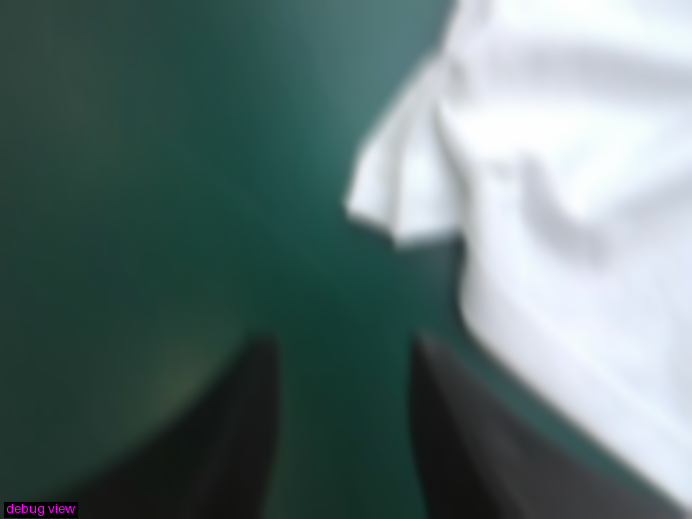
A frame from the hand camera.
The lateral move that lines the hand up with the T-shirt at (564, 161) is 3 in to the right.
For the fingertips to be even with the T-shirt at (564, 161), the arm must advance 4 in.
